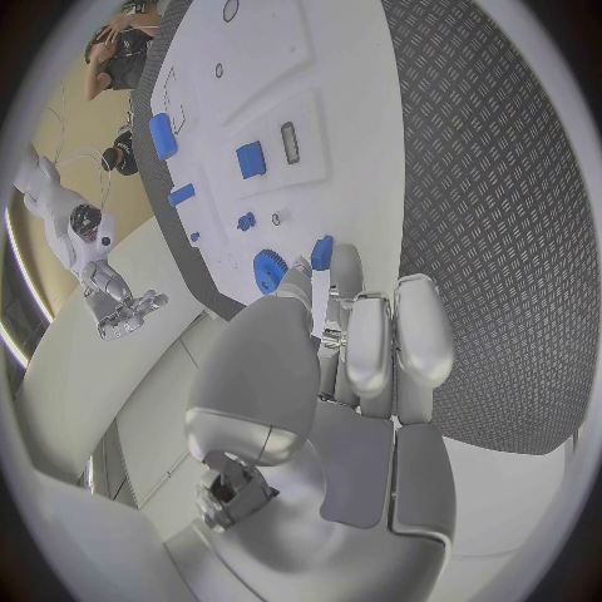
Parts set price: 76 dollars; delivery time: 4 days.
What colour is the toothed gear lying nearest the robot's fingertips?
The gear is blue.

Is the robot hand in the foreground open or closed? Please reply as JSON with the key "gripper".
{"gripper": "open"}

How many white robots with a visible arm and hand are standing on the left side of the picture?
There is one white robot on the left side.

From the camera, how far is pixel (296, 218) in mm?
149

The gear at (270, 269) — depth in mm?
195

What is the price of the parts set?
The parts set costs 76 dollars.

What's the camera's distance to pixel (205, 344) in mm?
1218

